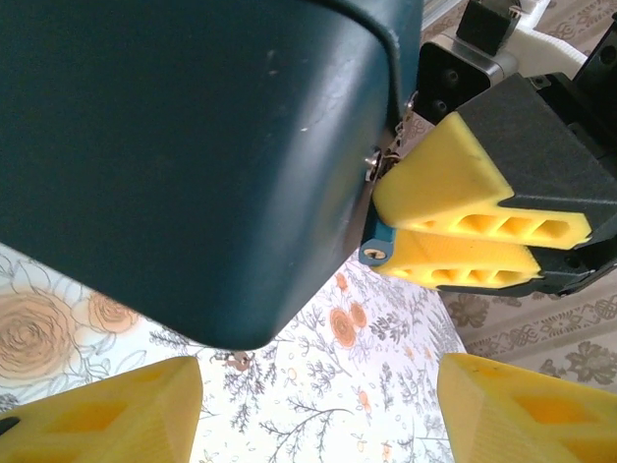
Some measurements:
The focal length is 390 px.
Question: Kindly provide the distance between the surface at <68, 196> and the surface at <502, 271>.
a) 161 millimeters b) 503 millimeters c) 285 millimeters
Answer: a)

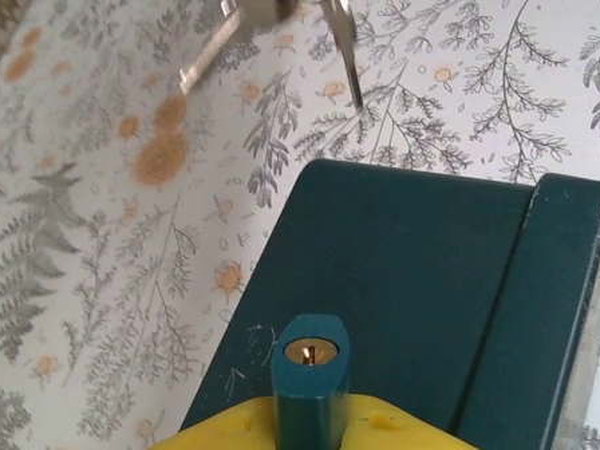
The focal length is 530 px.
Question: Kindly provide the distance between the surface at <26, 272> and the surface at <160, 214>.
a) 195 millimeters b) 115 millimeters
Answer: b)

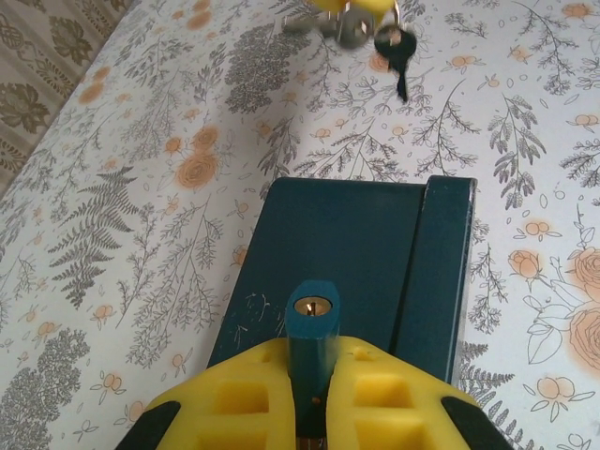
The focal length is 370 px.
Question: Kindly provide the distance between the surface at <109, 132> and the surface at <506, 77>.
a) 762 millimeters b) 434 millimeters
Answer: b)

